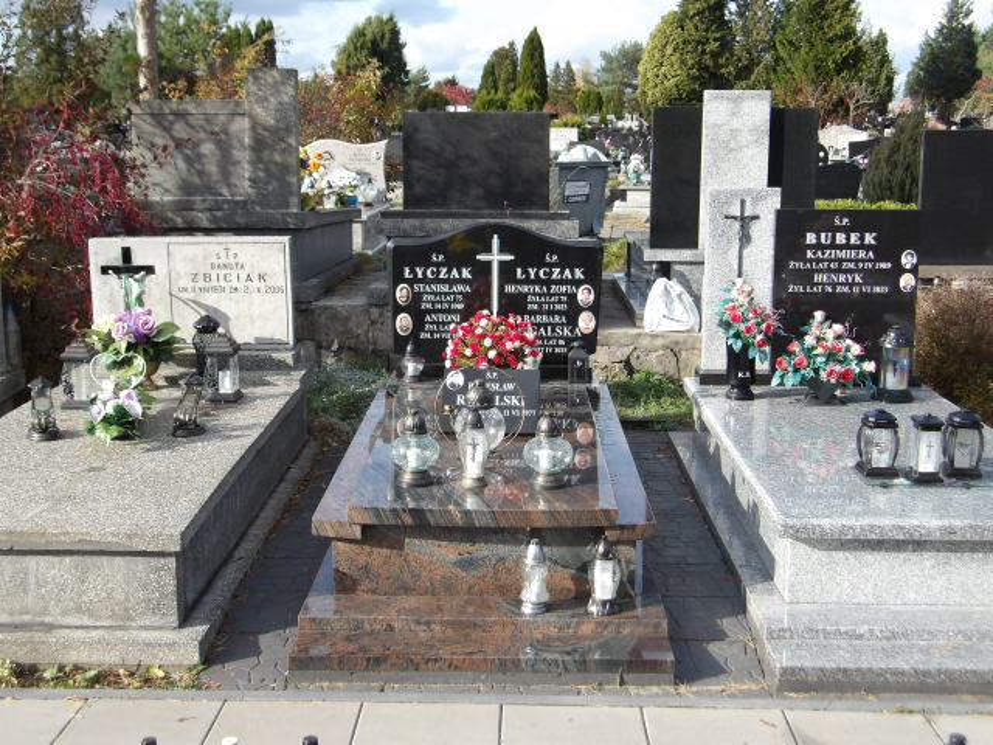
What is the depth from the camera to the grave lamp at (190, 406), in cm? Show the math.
Edges: (190, 375), (191, 436)
True size parallel to the image plane ≈ 22.3 cm
Apparent size = sqrt((191 - 190)^2 + (436 - 375)^2) = 61 px
Focal length ≈ 1200 px
Depth = focal length * true size / apparent size = 1200 * 22.3 / 61 = 438.7 cm
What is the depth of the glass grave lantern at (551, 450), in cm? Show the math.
Edges: (548, 412), (548, 487)
True size parallel to the image plane ≈ 22.8 cm
Apparent size = 487 - 412 = 75 px
Depth = focal length * true size / apparent size = 1200 * 22.8 / 75 = 364.8 cm
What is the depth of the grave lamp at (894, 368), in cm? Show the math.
Edges: (897, 324), (895, 402)
True size parallel to the image plane ≈ 32.2 cm
Apparent size = sqrt((897 - 895)^2 + (402 - 324)^2) = 78 px
Depth = focal length * true size / apparent size = 1200 * 32.2 / 78 = 495.4 cm
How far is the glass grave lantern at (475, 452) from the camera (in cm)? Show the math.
Edges: (469, 408), (478, 486)
True size parallel to the image plane ≈ 25.1 cm
Apparent size = sqrt((478 - 469)^2 + (486 - 408)^2) = 79 px
Depth = focal length * true size / apparent size = 1200 * 25.1 / 79 = 381.3 cm
